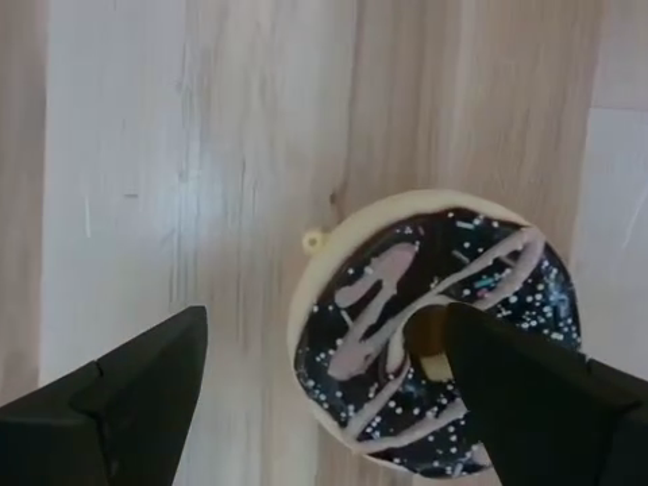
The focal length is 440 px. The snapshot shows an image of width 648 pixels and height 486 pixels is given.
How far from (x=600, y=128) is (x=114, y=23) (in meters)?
0.166

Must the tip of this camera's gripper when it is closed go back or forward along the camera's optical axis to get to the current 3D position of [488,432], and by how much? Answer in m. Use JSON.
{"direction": "back", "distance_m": 0.020}

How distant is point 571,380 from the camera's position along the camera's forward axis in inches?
2.72

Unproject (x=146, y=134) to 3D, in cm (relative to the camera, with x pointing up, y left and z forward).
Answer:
(3.7, 6.0, 14.3)

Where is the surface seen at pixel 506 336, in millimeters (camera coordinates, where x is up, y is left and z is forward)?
(-18, -35, 87)

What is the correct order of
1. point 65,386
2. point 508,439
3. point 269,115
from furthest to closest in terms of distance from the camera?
point 269,115, point 508,439, point 65,386

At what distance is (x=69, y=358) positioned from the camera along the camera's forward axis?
14.7 centimetres

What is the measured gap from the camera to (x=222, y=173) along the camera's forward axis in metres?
0.146

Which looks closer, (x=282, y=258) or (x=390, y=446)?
(x=390, y=446)

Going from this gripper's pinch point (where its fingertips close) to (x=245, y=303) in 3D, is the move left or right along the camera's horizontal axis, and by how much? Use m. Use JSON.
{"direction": "left", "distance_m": 0.029}

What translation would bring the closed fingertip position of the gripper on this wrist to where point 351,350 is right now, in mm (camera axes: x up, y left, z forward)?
(-9, -6, 11)

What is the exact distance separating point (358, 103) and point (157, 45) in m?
0.069

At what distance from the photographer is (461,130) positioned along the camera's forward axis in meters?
0.149

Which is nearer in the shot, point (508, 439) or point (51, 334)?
point (508, 439)

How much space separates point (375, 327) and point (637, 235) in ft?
0.336

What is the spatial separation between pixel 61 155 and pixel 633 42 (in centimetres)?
19.4

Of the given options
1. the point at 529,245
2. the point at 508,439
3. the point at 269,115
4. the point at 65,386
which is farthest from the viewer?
the point at 269,115

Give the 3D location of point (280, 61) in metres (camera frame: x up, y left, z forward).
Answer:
(0.060, 0.015, 0.144)

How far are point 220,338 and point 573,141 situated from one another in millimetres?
137

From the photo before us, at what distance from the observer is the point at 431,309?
126mm

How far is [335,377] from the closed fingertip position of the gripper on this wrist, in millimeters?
20

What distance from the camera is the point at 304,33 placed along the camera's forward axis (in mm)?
144

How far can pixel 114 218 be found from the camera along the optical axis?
0.144 metres

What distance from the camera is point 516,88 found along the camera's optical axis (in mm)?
149

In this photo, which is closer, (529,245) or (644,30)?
(529,245)

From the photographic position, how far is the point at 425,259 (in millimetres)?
120
